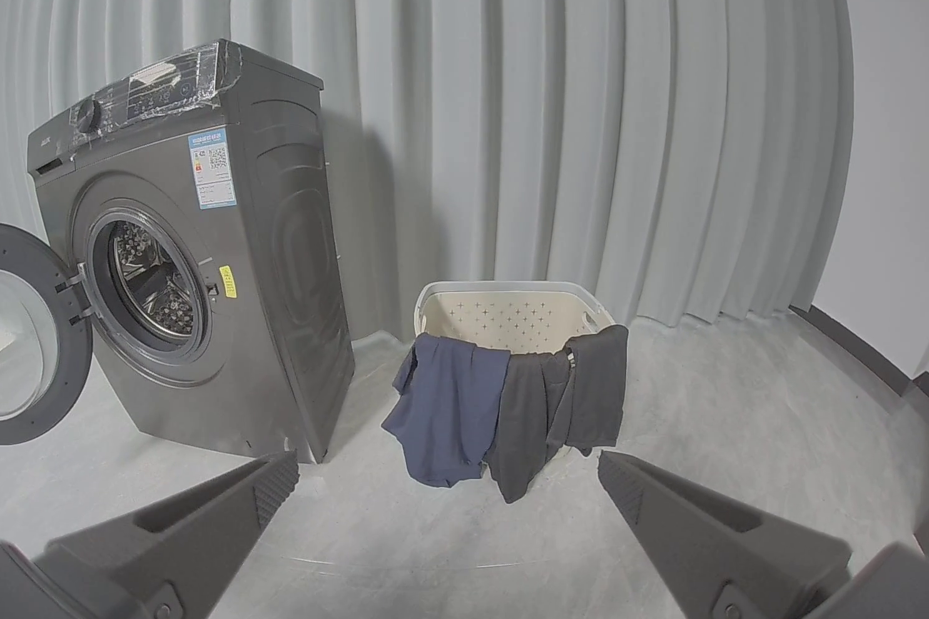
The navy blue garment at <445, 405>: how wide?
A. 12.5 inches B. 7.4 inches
B.
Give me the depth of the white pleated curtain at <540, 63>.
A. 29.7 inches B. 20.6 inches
A.
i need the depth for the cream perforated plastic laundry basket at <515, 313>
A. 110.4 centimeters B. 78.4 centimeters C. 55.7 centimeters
B.
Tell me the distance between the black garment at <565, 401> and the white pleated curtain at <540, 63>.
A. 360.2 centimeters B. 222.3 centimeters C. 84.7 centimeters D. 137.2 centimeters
C.
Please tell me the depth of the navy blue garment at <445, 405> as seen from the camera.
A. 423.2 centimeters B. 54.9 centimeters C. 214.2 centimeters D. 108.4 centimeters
B.
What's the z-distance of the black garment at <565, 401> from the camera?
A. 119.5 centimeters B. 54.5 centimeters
B.
